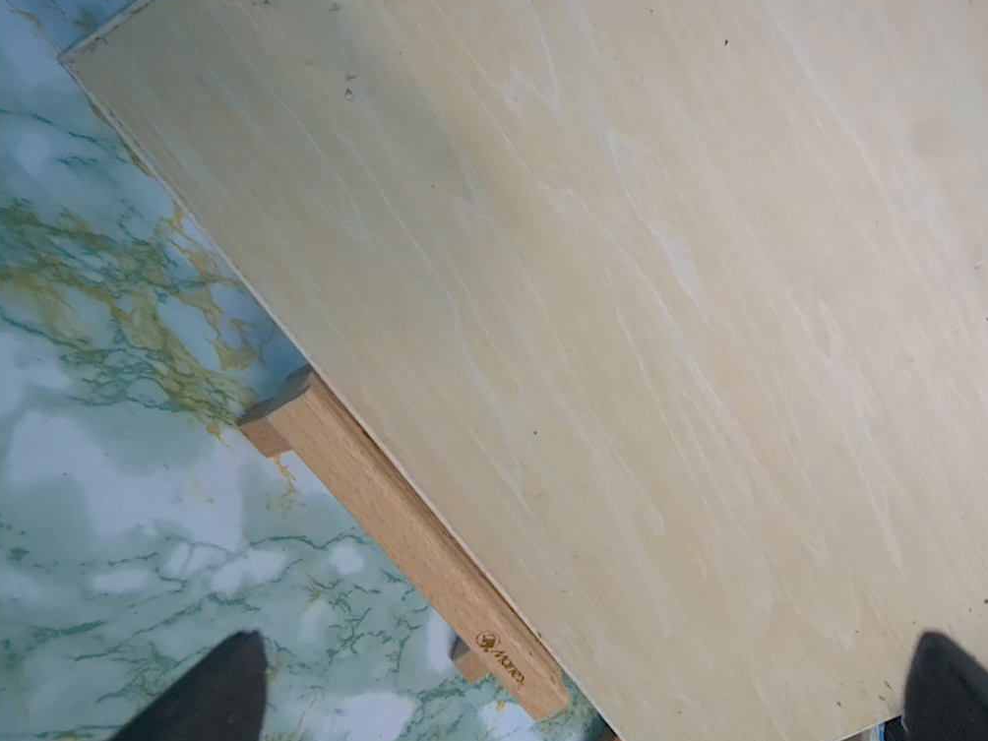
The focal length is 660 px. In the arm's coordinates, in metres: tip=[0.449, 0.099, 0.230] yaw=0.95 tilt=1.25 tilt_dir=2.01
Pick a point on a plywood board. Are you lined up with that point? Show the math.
Plywood board: at (623, 111)
Where the gripper would land if lowered straight down: (1, 681)
Error right in the image ≈ 0.053 m
Error up in the image ≈ 0.152 m
Image right, in the arm's axes = (cos(yaw), sin(yaw)) = (cos(0.95), sin(0.95)) = (0.582, 0.813)
Image up, in the arm's axes = (-sin(yaw), cos(yaw)) = (-0.813, 0.582)
Move = error right * image right + error up * image up = 0.053 * (0.582, 0.813) + 0.152 * (-0.813, 0.582) = (-0.093, 0.132) m
Target = tip + move = (0.449, 0.099) + (-0.093, 0.132) = (0.356, 0.231) m
Distance to move = sqrt((-0.093)^2 + 0.132^2) = 0.161 m
Lined up (within 0.02 m)? 0.161 >= 0.02, so no
